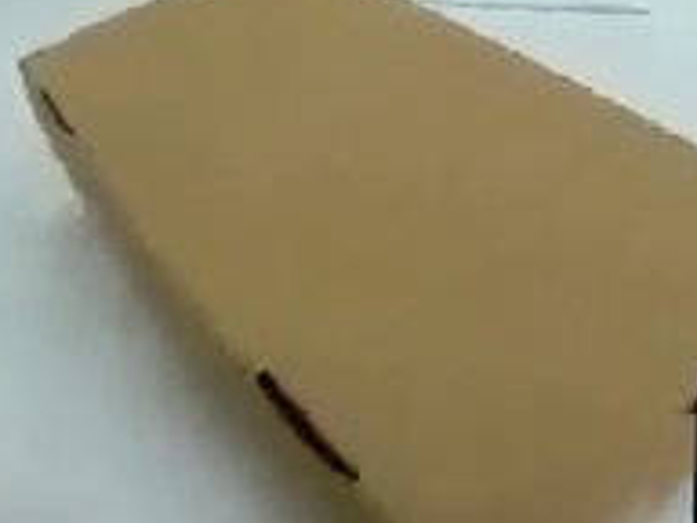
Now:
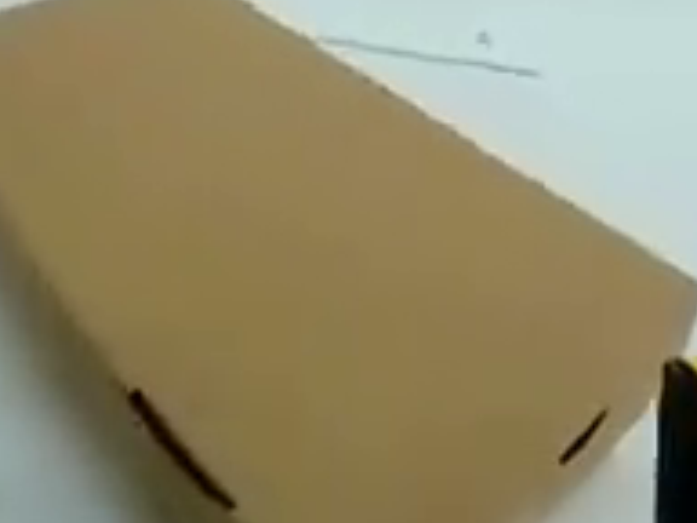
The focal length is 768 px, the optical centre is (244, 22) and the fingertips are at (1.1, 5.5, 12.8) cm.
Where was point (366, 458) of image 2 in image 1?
[489, 421]
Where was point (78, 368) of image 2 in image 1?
[209, 354]
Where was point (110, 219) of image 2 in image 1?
[229, 206]
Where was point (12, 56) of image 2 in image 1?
[130, 57]
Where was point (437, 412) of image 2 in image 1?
[561, 370]
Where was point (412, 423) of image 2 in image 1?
[535, 383]
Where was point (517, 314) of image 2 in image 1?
[639, 263]
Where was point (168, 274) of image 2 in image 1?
[288, 254]
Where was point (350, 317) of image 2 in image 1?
[470, 281]
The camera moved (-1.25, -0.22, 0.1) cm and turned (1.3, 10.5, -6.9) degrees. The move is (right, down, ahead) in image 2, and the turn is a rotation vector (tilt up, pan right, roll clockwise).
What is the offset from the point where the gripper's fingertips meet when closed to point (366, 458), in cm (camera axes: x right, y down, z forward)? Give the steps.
Same point in image 1: (489, 421)
Lens distortion: too large to triangulate
Estimated depth ≈ 15.4 cm
Right of the camera ≈ 2.8 cm
Down from the camera ≈ 10.0 cm
Offset = (right, down, depth) − fingertips = (2.8, 10.0, 15.4) − (1.1, 5.5, 12.8) = (1.7, 4.5, 2.6) cm
Would the fingertips close on that exact spot? no
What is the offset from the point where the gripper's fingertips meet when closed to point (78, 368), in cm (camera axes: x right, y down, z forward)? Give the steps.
Same point in image 1: (209, 354)
Lens distortion: too large to triangulate
Estimated depth ≈ 21.1 cm
Right of the camera ≈ -5.0 cm
Down from the camera ≈ 10.5 cm
Offset = (right, down, depth) − fingertips = (-5.0, 10.5, 21.1) − (1.1, 5.5, 12.8) = (-6.1, 5.0, 8.3) cm
Would the fingertips close on that exact spot? no
